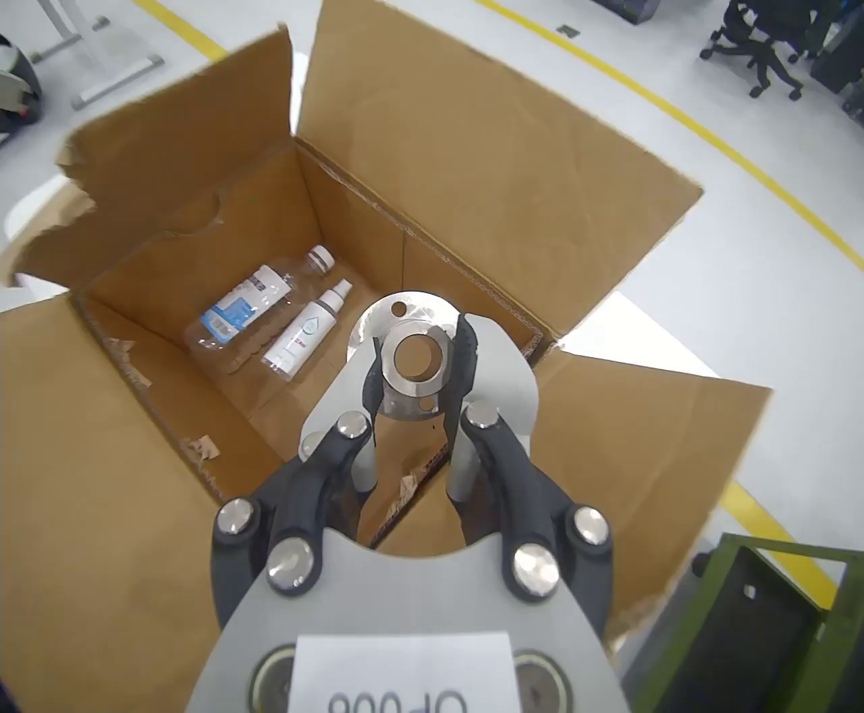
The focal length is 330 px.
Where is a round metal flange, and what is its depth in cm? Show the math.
Position in the image: (439, 320)
Edges: (389, 417), (409, 291)
Apparent size = sqrt((409 - 389)^2 + (417 - 291)^2) = 128 px
Actual size: about 5.3 cm
Depth = focal length * actual size / apparent size = 330 * 5.3 / 128 = 13.7 cm
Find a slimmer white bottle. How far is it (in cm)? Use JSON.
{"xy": [289, 352], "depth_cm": 35.0}
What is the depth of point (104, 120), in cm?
16.2
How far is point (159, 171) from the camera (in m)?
0.22
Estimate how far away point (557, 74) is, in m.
1.59
